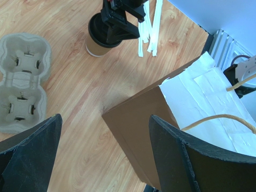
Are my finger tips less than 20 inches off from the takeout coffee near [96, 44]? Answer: Yes.
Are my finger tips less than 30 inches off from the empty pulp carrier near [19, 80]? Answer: Yes.
